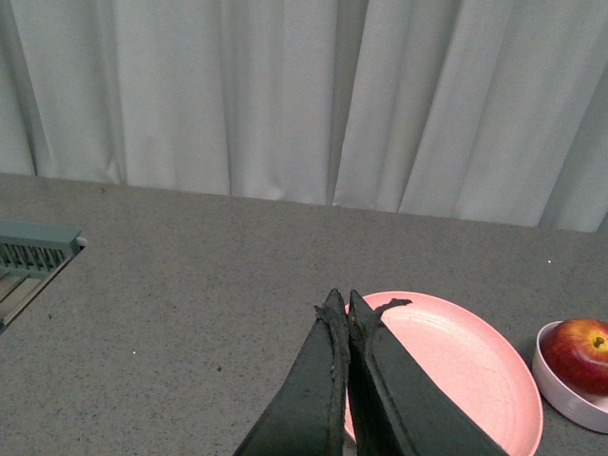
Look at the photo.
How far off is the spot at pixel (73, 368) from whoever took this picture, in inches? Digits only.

16

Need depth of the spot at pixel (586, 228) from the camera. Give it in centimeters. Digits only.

72

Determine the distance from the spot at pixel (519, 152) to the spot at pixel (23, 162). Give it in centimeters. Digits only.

93

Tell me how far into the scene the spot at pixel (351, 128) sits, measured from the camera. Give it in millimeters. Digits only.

631

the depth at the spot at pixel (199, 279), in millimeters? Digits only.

532

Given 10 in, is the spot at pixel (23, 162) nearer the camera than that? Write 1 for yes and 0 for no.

0

